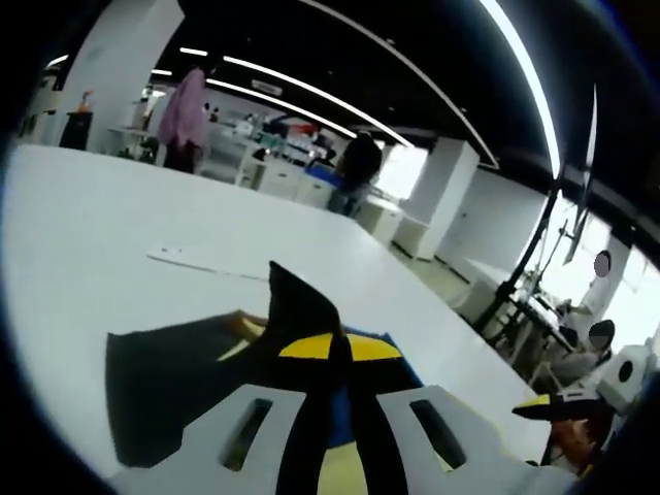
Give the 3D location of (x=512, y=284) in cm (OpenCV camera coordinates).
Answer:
(60.0, 14.6, 57.4)

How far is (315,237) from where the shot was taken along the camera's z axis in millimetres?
640

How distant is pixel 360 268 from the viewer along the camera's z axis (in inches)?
22.50

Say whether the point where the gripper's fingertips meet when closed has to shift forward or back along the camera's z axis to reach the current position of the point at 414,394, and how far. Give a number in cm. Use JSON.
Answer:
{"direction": "back", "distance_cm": 6.7}

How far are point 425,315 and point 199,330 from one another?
461mm

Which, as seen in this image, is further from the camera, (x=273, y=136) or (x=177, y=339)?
(x=273, y=136)

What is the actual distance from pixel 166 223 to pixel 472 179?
5.333 meters

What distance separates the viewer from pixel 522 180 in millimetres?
3213

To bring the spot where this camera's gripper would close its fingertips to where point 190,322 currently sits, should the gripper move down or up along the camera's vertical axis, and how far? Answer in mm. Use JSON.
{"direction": "down", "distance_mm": 47}

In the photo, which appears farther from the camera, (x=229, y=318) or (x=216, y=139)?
(x=216, y=139)

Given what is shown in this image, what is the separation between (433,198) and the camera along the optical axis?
3.888 meters

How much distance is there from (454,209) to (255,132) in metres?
5.118

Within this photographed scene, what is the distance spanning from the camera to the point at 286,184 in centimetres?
216.3

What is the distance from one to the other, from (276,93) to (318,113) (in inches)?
50.15

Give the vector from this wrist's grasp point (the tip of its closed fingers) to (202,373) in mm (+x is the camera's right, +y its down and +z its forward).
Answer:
(-135, 82, 33)

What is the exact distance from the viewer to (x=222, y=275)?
0.315 meters

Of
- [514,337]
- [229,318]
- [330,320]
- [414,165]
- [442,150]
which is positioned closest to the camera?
[330,320]

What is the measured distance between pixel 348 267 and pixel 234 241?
0.279m

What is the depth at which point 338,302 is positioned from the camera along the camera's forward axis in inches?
15.41

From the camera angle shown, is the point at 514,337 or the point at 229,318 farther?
the point at 514,337

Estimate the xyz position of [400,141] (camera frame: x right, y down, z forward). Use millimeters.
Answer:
(1615, -2640, 5165)

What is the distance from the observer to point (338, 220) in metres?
0.959

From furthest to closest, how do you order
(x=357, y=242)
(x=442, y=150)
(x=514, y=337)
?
(x=442, y=150) → (x=514, y=337) → (x=357, y=242)

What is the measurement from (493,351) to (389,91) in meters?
4.086

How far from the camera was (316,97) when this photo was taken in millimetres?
4558

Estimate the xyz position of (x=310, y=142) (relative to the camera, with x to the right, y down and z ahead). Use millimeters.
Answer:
(-725, -2543, 5163)

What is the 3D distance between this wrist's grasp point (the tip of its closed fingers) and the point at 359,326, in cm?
24.5
